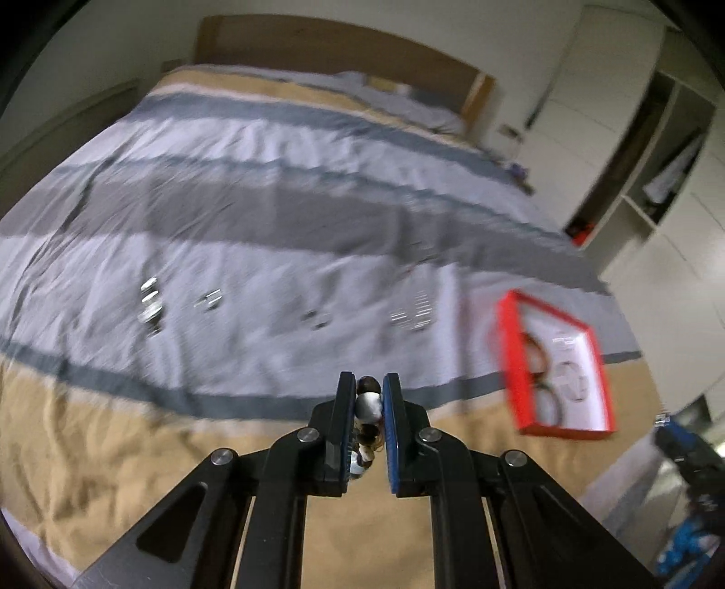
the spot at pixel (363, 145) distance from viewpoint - 69.1 centimeters
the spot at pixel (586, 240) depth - 129.0 centimeters
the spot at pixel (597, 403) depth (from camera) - 31.5 centimeters
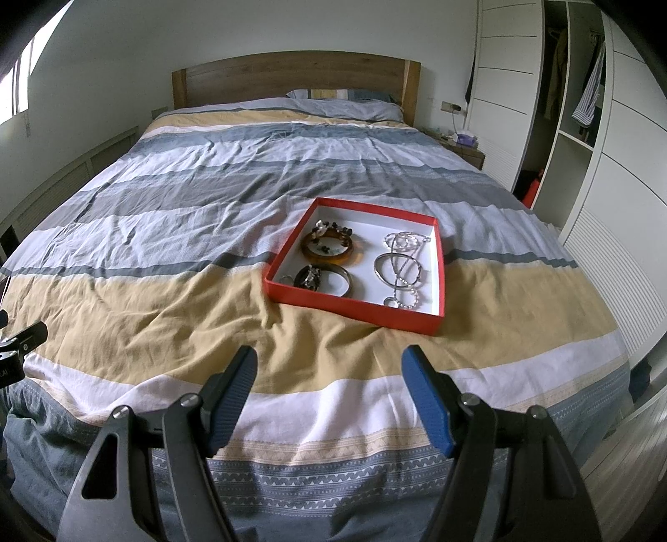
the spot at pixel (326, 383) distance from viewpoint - 22.4 centimeters
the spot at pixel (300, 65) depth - 130.3 centimeters
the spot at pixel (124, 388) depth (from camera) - 18.7 centimeters
